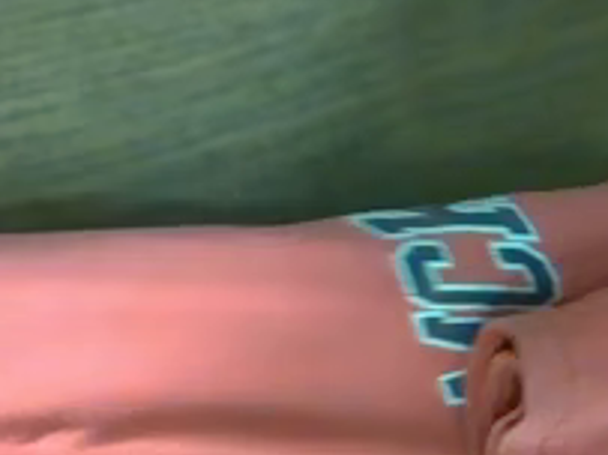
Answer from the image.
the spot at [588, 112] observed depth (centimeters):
29.3
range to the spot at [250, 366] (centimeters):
24.8
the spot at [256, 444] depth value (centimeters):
24.5
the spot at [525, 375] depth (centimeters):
25.9
